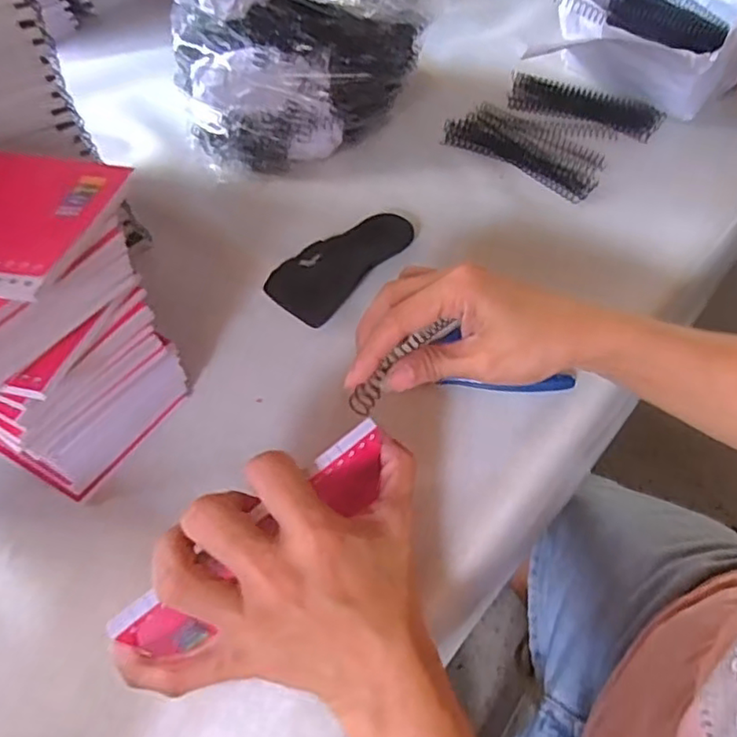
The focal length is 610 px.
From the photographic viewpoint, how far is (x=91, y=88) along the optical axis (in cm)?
64.3

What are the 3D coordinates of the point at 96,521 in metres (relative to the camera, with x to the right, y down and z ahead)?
(-0.143, 0.081, 0.392)

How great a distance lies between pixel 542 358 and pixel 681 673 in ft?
0.711

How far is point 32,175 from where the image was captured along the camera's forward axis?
337 millimetres

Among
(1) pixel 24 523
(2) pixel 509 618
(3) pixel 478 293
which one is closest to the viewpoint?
(3) pixel 478 293

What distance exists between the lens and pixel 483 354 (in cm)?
30.9

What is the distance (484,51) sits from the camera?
670mm

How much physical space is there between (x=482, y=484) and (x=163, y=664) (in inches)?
7.02

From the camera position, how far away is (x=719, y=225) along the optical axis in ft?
1.581

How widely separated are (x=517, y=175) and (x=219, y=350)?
29.3 centimetres

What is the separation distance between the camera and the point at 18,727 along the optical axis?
340 millimetres

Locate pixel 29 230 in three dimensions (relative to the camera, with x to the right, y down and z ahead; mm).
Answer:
(-150, -67, 316)

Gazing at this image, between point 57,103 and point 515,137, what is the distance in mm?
365

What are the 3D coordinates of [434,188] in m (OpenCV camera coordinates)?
(0.063, -0.163, 0.526)

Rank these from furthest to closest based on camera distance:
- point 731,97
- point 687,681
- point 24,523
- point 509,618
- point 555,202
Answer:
1. point 509,618
2. point 731,97
3. point 555,202
4. point 24,523
5. point 687,681

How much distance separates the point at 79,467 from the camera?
386mm

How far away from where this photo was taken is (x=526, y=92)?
0.586 meters

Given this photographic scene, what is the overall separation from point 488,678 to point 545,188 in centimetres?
84.2

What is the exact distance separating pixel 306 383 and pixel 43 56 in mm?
252

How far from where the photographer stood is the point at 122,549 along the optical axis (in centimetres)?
38.0

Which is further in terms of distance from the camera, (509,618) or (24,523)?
(509,618)

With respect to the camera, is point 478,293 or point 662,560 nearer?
point 478,293

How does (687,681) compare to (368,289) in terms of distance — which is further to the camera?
(368,289)
